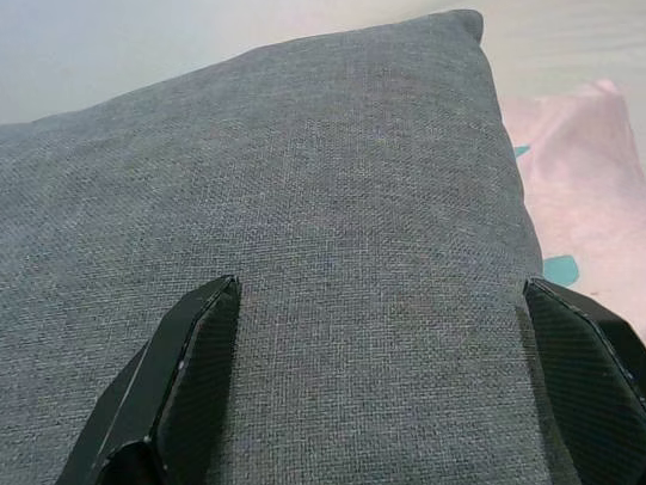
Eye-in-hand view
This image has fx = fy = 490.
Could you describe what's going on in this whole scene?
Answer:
A gripper with two dark fingers is held open over a large grey woven cushion that fills most of the view. Behind it on the right is some pale pink fabric with teal patches, and the background is a plain, pale surface.
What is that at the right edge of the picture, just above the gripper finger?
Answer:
It's a piece of pale pink fabric with teal patches on it.
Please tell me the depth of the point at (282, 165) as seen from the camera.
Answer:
14.6 cm
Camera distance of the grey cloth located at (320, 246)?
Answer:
12.5 cm
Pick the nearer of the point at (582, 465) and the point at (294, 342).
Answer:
the point at (582, 465)
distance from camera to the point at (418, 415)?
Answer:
9.6 cm
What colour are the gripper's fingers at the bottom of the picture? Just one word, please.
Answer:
Black
